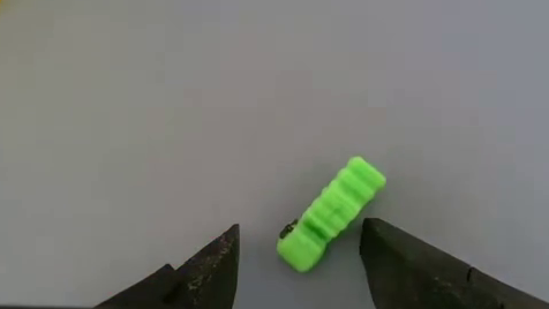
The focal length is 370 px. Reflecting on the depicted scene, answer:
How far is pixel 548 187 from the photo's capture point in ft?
0.37

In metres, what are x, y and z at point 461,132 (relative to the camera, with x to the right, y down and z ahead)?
(0.058, -0.007, 0.118)

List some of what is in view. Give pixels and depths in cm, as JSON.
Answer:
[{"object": "small green trinket", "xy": [332, 213], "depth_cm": 10.3}]

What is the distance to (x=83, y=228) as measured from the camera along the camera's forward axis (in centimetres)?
11.4

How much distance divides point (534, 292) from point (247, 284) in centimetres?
8.1

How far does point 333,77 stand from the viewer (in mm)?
124

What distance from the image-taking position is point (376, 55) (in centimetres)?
12.6

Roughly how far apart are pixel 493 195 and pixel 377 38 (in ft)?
0.20

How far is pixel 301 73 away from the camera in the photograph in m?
0.12

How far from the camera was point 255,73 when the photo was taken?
126mm

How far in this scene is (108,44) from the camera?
0.429 ft

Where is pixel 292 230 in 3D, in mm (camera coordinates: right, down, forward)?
(5, 21, 105)

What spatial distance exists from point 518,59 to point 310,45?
0.07 meters

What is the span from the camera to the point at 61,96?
126 mm

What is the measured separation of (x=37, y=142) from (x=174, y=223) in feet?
0.18
